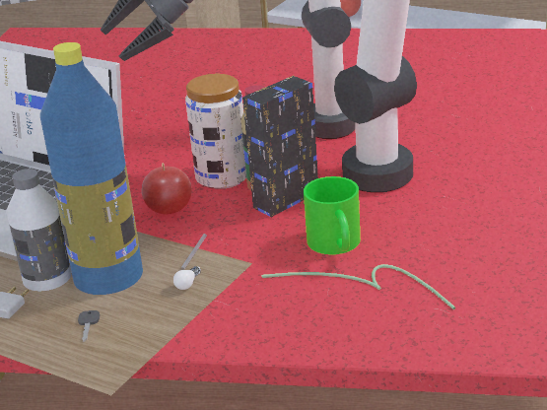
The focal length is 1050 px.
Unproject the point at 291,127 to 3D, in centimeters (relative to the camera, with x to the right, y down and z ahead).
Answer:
(2.4, -10.5, 141.5)

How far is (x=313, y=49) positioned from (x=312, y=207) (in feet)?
1.17

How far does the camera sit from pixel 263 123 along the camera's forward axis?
137.7 centimetres

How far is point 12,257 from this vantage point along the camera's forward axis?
1399mm

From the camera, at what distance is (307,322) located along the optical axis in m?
1.23

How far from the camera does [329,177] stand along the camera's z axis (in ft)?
4.52

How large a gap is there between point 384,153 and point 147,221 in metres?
0.35

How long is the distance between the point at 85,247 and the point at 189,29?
3.029 feet

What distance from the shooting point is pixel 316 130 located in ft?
5.38

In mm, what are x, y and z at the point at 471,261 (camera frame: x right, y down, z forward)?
(252, 72, 1318)

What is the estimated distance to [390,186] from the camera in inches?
58.26

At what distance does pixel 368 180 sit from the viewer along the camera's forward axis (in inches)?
58.12

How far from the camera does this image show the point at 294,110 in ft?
4.62

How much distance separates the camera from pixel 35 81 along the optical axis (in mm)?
1545

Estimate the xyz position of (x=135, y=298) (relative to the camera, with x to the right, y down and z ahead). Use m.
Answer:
(-0.170, 0.115, 1.306)
